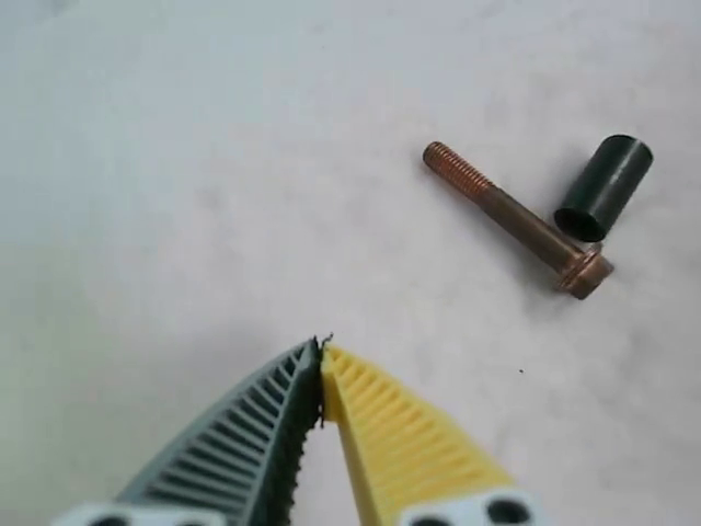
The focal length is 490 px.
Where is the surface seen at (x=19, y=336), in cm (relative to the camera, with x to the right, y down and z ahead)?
(-12.1, 2.6, 18.0)

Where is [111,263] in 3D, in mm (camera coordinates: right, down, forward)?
(-91, -1, 187)

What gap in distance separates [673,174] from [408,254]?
0.321ft

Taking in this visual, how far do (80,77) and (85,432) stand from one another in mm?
154

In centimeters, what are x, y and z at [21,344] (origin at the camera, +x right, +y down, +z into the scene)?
(-11.9, 2.8, 17.8)

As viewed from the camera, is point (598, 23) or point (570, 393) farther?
point (598, 23)

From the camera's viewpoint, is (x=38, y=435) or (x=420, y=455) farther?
(x=38, y=435)

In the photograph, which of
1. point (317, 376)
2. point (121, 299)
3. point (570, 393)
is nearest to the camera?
point (317, 376)

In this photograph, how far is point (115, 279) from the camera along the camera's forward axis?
184mm

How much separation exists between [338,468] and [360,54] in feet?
0.530

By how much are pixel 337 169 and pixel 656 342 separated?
0.124m

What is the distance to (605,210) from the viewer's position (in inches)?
6.26

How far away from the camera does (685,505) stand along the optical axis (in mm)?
139

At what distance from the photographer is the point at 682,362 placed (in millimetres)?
153

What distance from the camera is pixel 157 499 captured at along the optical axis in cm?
7.8

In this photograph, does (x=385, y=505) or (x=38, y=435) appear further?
(x=38, y=435)

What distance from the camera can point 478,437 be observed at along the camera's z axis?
5.97 inches

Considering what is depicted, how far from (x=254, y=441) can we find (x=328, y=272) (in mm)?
90

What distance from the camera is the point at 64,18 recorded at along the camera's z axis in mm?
236

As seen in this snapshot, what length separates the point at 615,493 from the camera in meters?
0.142

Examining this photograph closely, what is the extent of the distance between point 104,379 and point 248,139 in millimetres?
104

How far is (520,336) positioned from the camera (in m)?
0.161

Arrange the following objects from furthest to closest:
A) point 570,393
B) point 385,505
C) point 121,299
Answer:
point 121,299 > point 570,393 > point 385,505
